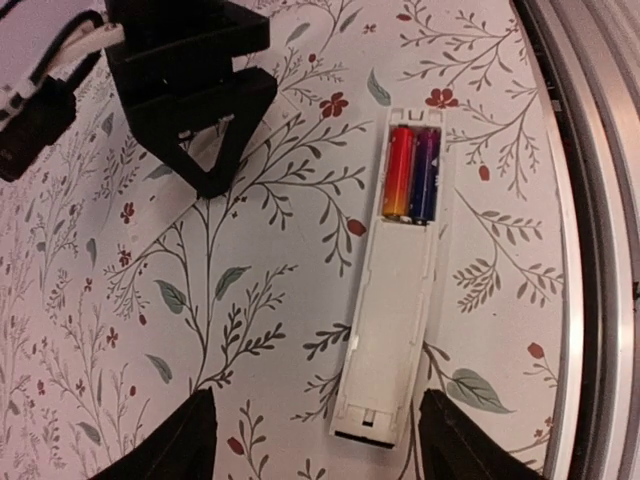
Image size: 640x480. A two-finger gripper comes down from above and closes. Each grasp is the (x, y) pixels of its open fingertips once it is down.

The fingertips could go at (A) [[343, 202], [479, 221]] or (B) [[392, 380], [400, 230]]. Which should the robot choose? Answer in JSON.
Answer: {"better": "A", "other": "too_narrow"}

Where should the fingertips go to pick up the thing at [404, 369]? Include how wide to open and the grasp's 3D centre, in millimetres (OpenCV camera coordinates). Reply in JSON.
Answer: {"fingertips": [[348, 262], [460, 276]], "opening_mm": 51, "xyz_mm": [38, 15, 148]}

